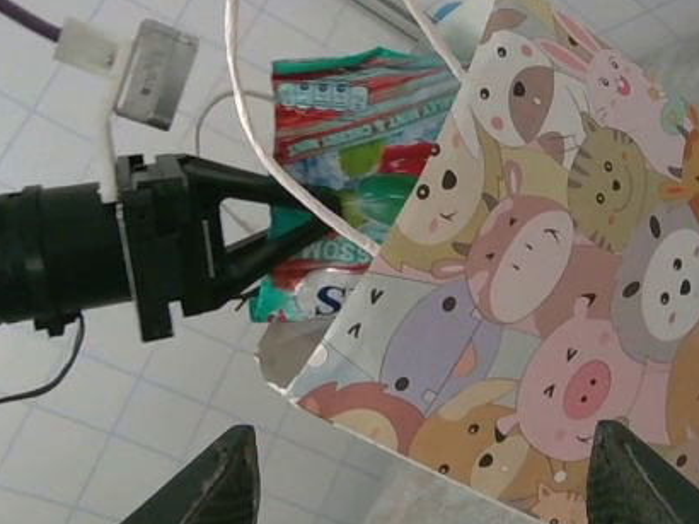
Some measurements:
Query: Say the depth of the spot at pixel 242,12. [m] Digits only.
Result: 0.800
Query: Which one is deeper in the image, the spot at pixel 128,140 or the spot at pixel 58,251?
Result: spot at pixel 128,140
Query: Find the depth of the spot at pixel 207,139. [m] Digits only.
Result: 0.790
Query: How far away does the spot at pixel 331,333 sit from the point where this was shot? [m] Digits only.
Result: 0.245
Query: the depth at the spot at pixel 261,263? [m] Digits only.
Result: 0.318
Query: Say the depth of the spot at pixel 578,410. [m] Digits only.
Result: 0.277
